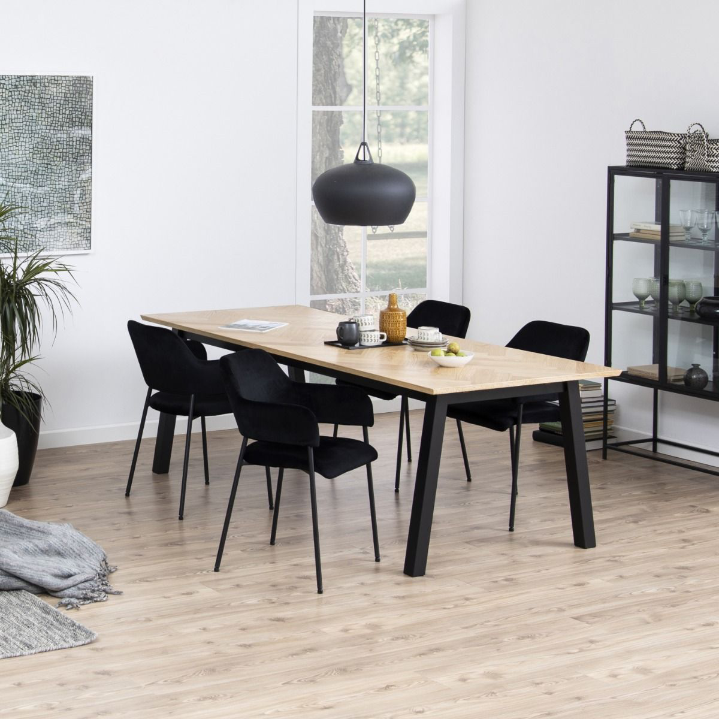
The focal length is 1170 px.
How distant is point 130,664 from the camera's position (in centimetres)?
376

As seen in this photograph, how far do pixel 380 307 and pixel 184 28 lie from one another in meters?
2.19

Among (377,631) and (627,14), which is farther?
(627,14)

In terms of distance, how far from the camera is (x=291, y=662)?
12.4 ft

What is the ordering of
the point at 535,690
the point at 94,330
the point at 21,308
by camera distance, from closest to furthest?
the point at 535,690 < the point at 21,308 < the point at 94,330

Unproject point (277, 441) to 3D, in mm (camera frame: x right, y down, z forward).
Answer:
(-311, 309, 4438)

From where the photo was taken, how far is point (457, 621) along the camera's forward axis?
4.14 metres

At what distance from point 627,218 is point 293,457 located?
269cm

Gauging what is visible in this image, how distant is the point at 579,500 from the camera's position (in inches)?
193

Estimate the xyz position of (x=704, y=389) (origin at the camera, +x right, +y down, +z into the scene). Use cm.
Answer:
(175, 15, 597)

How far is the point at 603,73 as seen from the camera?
6.79 metres

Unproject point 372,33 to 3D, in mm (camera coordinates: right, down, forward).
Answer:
(83, -2108, 7602)

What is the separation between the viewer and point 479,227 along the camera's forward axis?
7816mm

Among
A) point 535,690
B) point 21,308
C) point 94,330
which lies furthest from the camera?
point 94,330

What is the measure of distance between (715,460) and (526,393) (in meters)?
2.08

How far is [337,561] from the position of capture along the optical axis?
187 inches

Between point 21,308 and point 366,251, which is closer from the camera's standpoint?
point 21,308

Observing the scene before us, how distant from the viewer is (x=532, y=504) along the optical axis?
18.5ft

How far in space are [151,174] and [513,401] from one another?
2.68 metres

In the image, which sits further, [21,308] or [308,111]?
[308,111]

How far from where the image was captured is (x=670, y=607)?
4.28 meters

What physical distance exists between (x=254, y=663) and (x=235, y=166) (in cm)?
392

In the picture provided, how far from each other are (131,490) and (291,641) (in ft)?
6.89
